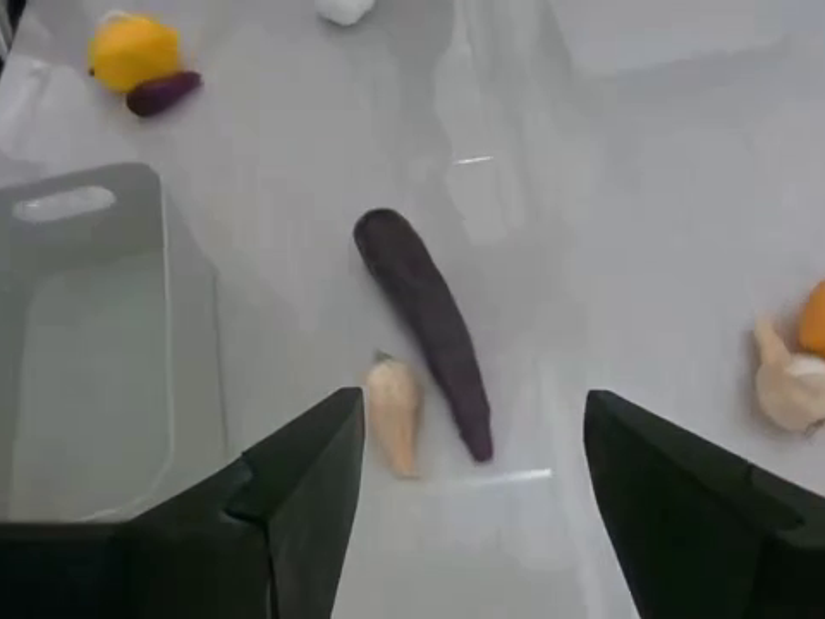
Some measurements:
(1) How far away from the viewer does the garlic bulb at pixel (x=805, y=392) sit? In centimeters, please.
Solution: 28.2
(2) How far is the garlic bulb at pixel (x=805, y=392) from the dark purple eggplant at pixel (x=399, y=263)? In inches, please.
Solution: 8.9
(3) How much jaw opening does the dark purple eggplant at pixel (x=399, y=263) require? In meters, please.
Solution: 0.029
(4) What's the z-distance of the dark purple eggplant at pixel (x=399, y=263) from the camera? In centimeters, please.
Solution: 33.0
